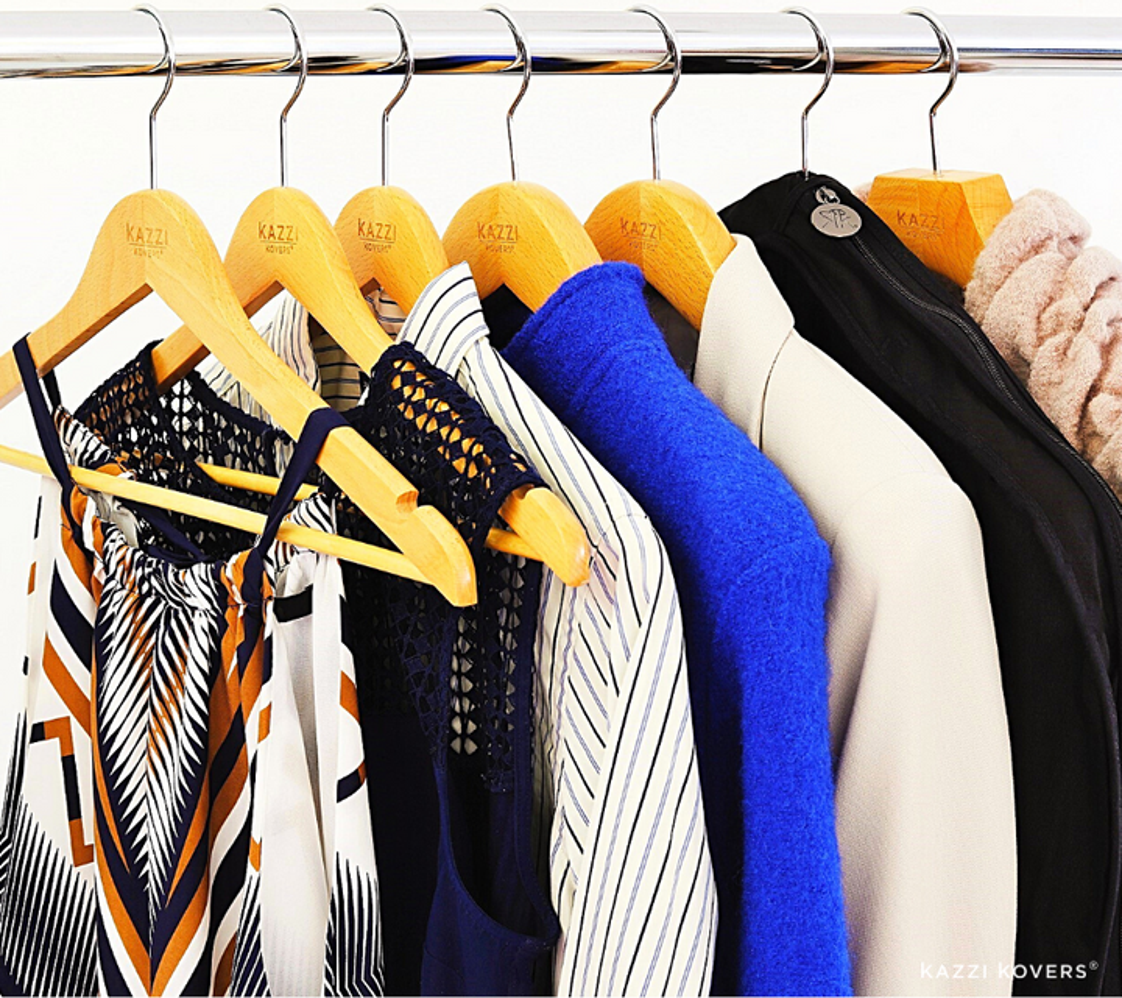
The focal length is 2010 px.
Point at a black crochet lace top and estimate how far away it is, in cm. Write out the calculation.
Location: (384, 605)
Edges: (147, 346), (527, 671)
Apparent span = sqrt((527 - 147)^2 + (671 - 346)^2) = 500 px
Physical span: about 23.8 cm
Distance from the camera = focal length * physical span / apparent span = 2010 * 23.8 / 500 = 95.7 cm
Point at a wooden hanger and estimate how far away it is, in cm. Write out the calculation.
Location: (391, 220)
Edges: (388, 8), (407, 311)
Apparent span = sqrt((407 - 388)^2 + (311 - 8)^2) = 304 px
Physical span: about 15.9 cm
Distance from the camera = focal length * physical span / apparent span = 2010 * 15.9 / 304 = 105.1 cm
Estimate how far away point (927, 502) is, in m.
0.916
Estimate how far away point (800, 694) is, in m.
0.898
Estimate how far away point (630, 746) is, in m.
0.889
